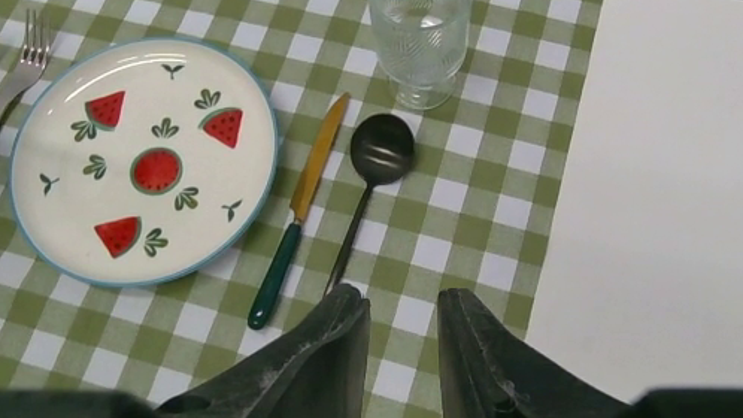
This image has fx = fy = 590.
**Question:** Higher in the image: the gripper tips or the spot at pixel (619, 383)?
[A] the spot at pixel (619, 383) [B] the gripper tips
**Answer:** B

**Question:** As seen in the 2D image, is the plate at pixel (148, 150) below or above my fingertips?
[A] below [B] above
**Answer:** B

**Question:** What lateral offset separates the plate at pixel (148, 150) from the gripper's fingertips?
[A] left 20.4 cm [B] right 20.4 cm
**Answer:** A

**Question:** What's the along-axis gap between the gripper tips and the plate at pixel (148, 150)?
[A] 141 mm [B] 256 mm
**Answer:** B

